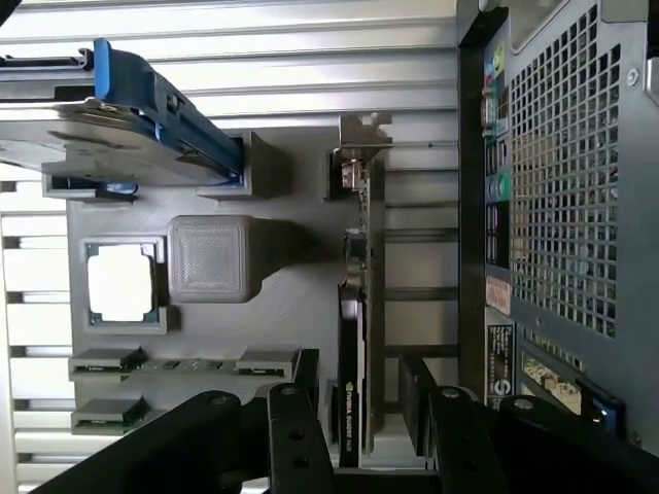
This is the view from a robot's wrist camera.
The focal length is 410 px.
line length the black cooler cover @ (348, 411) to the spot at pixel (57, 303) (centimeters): 23
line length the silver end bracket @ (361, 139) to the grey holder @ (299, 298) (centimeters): 15
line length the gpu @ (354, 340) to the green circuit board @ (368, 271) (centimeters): 3
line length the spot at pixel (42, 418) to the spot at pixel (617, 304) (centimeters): 36
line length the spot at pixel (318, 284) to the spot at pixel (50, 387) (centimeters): 21
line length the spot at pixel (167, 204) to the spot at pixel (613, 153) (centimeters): 25
